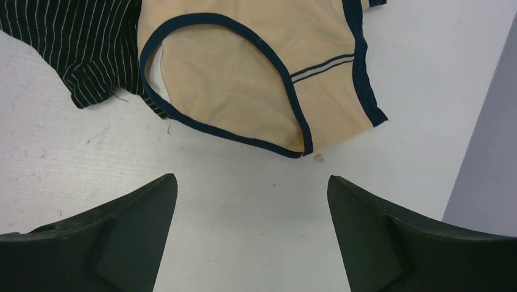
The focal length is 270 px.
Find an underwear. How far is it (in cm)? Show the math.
Pixel: (253, 74)
Opposite edges: (142, 78), (367, 78)
Size in pixels = 367 - 142 = 225 px
Physical size ≈ 20.0 cm
Distance from the camera = focal length × physical size / size in pixels = 270 × 20.0 / 225 = 24.0 cm
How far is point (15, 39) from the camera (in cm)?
19.6
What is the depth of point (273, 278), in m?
0.284
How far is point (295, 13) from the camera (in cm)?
20.9
